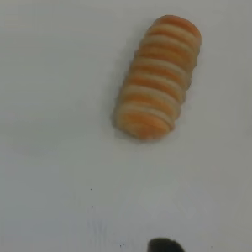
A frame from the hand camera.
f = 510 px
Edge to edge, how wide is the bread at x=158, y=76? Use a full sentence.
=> A grasp on the bread at x=158, y=76 requires a jaw opening of about 6.3 cm.
